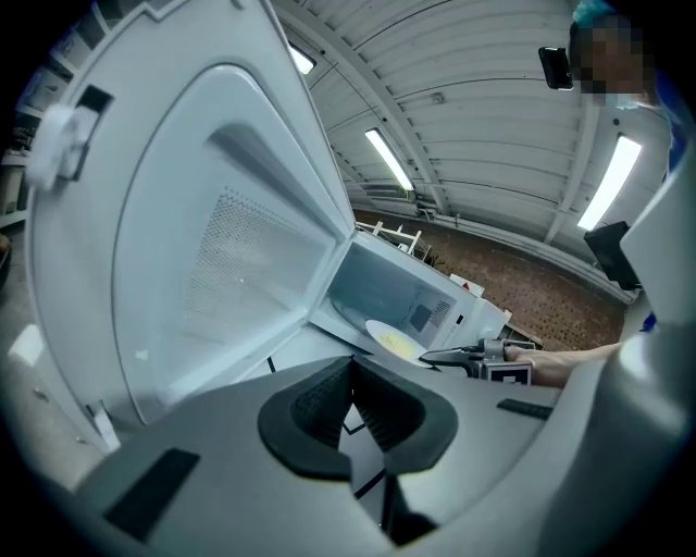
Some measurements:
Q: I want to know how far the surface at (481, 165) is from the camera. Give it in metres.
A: 1.566 metres
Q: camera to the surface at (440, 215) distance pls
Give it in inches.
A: 109.3 inches
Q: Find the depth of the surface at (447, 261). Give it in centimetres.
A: 287.1 centimetres
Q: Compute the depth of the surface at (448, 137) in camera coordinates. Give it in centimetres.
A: 147.7 centimetres
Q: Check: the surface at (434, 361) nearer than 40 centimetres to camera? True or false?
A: true
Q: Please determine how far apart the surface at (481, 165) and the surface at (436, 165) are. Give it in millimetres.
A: 693 millimetres
